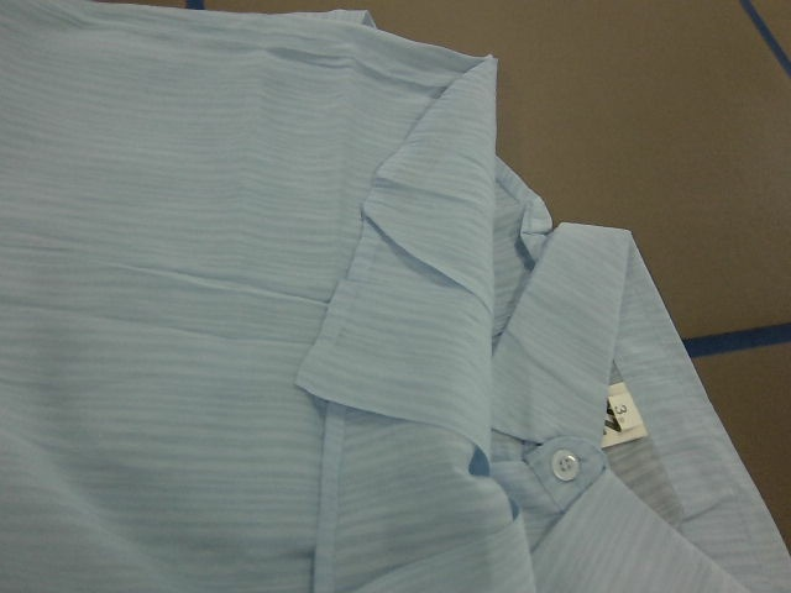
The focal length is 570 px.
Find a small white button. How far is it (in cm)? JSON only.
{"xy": [564, 460], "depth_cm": 22.5}
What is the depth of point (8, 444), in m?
0.185
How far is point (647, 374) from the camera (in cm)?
25.4
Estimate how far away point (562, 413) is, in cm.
23.5
